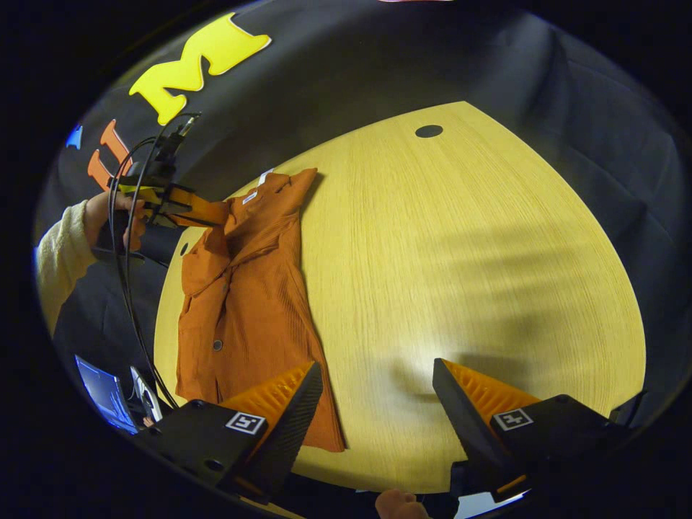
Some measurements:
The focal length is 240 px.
What's the distance between point (398, 409) and point (266, 341), in inches? Roughly is fine. Write numbers in words.

eight inches

Compared with point (356, 183), is point (414, 428) closer to the camera?

yes

How do point (398, 409) and point (304, 344) compare, which is closer to the camera?

point (398, 409)

Who is nearer to the camera, point (520, 403) or point (524, 319)?

point (520, 403)

What distance is point (266, 341) from the camera at, in inches? Roughly is fine. Write numbers in words.

twelve inches

If you measured straight from point (304, 344) to point (356, 183) with a ruler, what would you get, in inches? Roughly is fine. Write numbers in words.

twelve inches

